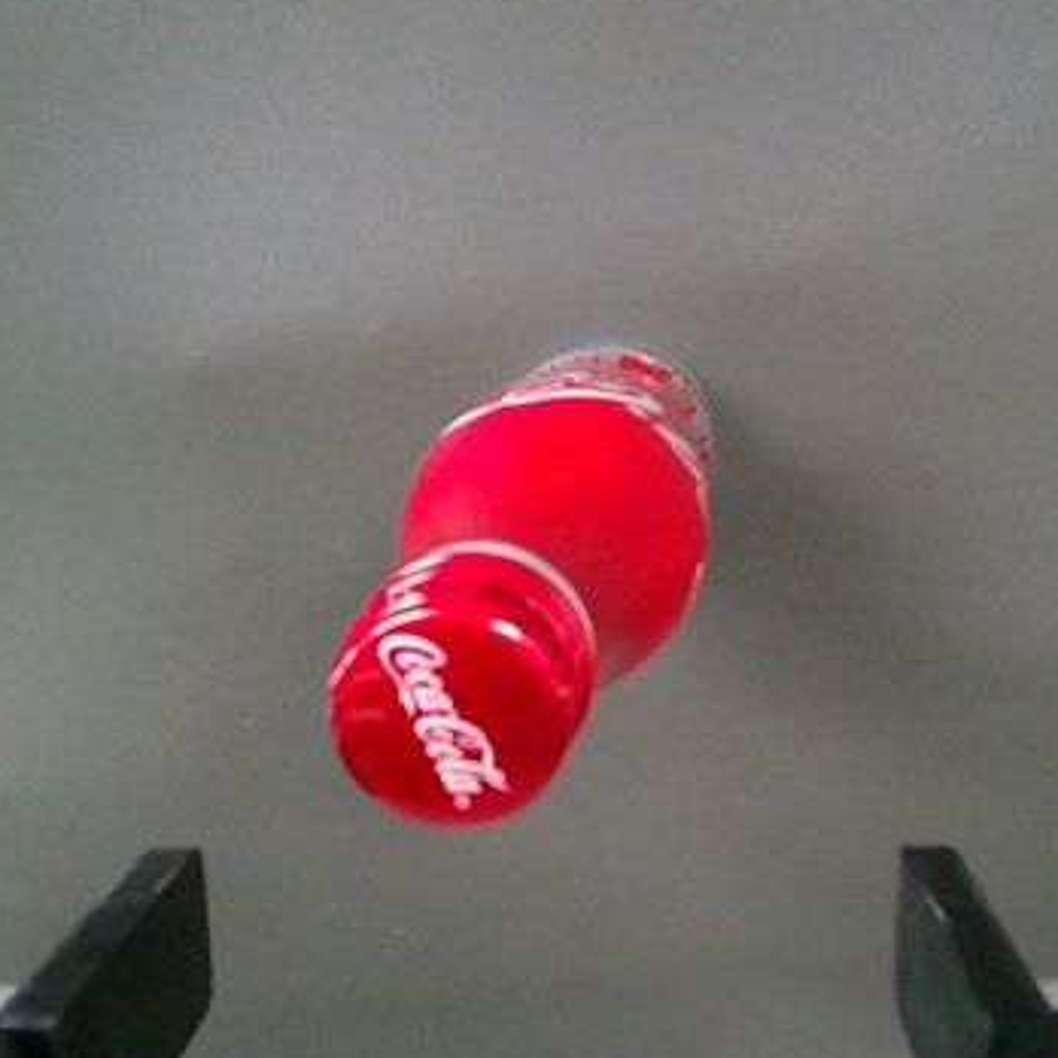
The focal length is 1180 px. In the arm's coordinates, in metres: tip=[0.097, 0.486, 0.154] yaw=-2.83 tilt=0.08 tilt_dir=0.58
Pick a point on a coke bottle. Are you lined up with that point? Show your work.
Coke bottle: at (554, 509)
Where the gripper would land: (627, 575)
Offset right in the image ~ 0.001 m
Offset up in the image ~ 0.047 m
Image right, in the arm's axes = (cos(yaw), sin(yaw)) = (cos(-2.83), sin(-2.83)) = (-0.952, -0.307)
Image up, in the arm's axes = (-sin(yaw), cos(yaw)) = (0.307, -0.952)
Move = offset right * image right + offset up * image up = 0.001 * (-0.952, -0.307) + 0.047 * (0.307, -0.952) = (0.013, -0.045) m
Target = tip + move = (0.097, 0.486) + (0.013, -0.045) = (0.110, 0.441) m
Length of the move = sqrt(0.013**2 + (-0.045)**2) = 0.047 m
Lined up (within 0.02 m)? 0.047 >= 0.02, so no
